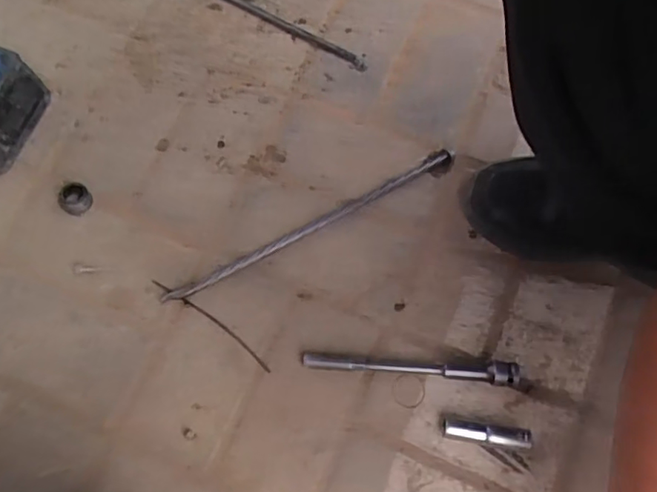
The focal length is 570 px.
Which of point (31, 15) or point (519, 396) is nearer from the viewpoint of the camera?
point (519, 396)

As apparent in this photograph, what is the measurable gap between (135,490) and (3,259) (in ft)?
0.857

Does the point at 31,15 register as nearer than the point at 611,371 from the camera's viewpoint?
No

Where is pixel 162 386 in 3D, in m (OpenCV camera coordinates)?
(-0.158, 0.133, 0.540)

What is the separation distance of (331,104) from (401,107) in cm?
7.8

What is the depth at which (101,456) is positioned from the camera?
51.9 centimetres

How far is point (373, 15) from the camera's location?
26.05 inches

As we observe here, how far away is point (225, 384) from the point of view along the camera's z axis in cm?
54.2

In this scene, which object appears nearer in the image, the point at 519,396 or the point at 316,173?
the point at 519,396

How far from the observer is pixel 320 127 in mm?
624

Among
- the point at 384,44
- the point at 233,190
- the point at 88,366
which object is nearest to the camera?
the point at 88,366

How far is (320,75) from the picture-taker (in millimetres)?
642

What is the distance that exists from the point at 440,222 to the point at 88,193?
1.206ft

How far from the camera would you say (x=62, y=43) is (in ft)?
2.120

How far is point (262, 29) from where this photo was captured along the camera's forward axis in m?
0.660

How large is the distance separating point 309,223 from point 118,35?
1.047ft

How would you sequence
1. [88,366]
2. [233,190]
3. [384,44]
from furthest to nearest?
[384,44] > [233,190] > [88,366]

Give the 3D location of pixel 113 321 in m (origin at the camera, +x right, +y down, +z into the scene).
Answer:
(-0.209, 0.073, 0.555)

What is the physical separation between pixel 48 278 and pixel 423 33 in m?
0.485

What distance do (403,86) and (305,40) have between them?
125 millimetres

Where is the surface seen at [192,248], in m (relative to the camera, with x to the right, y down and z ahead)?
(-0.139, 0.003, 0.583)

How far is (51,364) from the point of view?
21.30 inches

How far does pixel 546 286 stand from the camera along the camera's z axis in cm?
57.6
